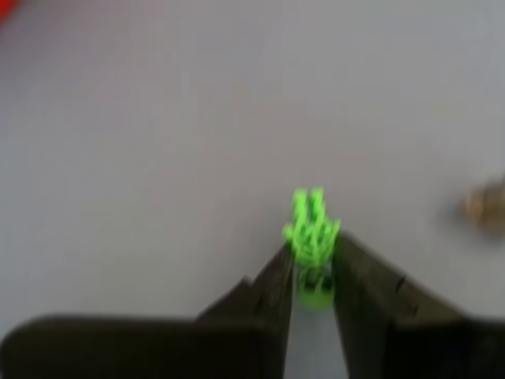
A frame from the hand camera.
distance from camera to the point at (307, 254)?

98 mm.

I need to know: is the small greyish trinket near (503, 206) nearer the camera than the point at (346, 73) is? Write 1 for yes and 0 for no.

1

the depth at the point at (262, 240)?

120 mm.

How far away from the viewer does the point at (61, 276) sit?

116 mm.

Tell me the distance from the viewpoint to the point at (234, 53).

150 mm.

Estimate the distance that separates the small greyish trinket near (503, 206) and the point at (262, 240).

82 mm.

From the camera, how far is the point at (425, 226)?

122 mm.

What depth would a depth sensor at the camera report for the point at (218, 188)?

127 mm.

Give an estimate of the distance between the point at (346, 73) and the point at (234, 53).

50 mm.

